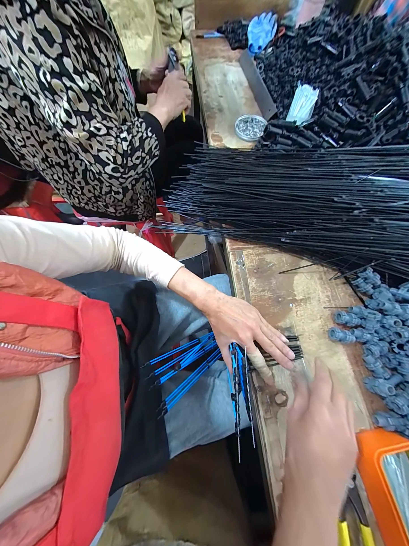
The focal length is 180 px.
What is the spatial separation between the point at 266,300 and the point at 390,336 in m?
0.213

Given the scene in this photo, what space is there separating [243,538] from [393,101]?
1.007 meters

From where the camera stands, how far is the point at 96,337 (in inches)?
9.24

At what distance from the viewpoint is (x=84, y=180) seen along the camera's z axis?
0.539m

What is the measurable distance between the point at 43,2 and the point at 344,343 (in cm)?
75.0

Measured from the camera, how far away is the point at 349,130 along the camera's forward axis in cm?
44.6

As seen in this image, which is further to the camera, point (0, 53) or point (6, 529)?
point (0, 53)

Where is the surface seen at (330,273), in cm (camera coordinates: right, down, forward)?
(26.6, 0.1, 37.2)

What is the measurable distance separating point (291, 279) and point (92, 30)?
66.2 cm

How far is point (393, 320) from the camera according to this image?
12.15 inches

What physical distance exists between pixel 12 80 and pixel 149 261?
43.5cm

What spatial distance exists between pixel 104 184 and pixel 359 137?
713 millimetres

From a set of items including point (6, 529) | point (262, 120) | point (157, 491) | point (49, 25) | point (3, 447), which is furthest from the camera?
point (262, 120)

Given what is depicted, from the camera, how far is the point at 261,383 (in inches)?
11.96

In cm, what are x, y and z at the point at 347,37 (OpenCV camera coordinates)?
(39.9, -65.8, 49.3)

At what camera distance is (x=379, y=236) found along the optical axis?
1.060 ft

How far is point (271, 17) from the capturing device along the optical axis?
0.619 metres

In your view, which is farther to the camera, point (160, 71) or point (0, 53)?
point (160, 71)

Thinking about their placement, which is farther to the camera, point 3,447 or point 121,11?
point 121,11

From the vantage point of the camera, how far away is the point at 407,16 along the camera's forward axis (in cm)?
59.7

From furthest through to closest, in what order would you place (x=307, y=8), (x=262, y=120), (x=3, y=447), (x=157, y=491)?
(x=307, y=8) → (x=262, y=120) → (x=157, y=491) → (x=3, y=447)

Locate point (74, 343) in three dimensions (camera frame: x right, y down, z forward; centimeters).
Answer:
(-15.8, 8.6, 21.5)

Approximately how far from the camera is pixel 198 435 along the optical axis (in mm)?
351
